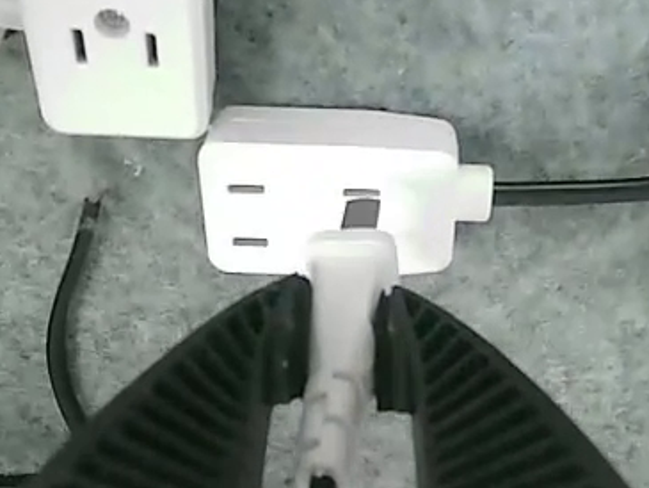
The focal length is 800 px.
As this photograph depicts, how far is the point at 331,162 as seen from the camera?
0.150m

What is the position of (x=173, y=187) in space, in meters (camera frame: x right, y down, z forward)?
(-0.033, -0.012, 0.178)

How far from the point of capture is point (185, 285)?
0.191m

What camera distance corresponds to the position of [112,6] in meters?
0.134

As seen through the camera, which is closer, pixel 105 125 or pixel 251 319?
pixel 251 319

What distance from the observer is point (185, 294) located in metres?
0.192

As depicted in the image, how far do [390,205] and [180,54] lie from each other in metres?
0.048

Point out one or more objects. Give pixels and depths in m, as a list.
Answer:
- white two-prong plug [349,260]: 0.134 m
- outlet block [265,184]: 0.154 m

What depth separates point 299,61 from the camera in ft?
0.522

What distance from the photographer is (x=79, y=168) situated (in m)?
0.178

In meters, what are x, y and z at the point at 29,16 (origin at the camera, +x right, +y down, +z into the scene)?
(-0.049, -0.038, 0.136)

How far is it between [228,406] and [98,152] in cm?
9.0

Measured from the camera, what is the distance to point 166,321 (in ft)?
0.647

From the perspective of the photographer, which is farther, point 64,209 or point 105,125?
point 64,209

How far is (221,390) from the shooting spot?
4.14 inches

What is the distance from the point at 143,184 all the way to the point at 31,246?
1.28 inches

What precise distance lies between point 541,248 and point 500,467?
9.0 cm

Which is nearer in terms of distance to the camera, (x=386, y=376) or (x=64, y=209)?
(x=386, y=376)
